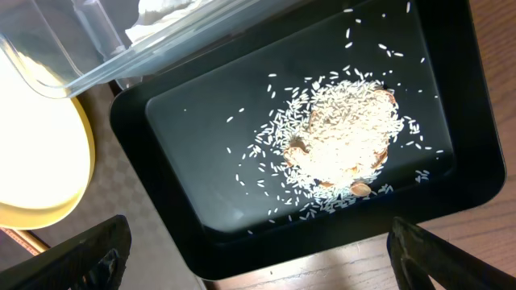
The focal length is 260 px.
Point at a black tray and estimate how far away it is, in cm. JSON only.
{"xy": [174, 139], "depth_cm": 25.2}
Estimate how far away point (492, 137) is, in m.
0.195
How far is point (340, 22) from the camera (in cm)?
21.2
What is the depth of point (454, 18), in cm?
18.5
